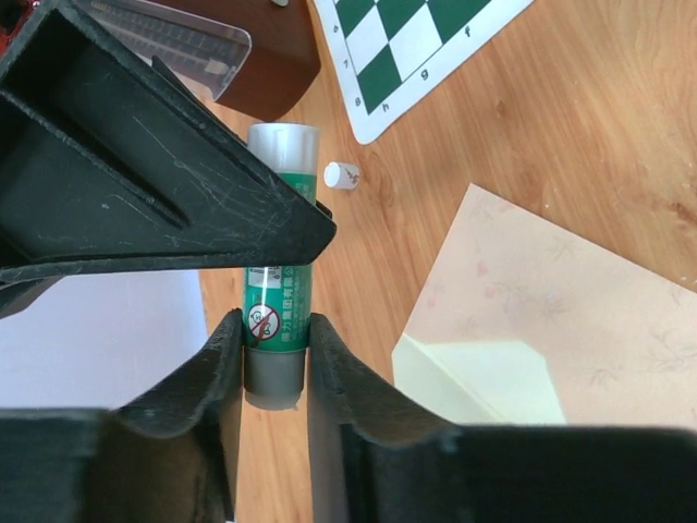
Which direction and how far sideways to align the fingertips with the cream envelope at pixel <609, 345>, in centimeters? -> right: 15.7cm
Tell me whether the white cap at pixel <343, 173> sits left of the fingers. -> no
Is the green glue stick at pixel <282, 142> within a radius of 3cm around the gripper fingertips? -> no
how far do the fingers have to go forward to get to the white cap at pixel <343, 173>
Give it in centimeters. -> 20.2cm
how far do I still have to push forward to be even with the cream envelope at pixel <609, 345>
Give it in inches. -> 1.2in
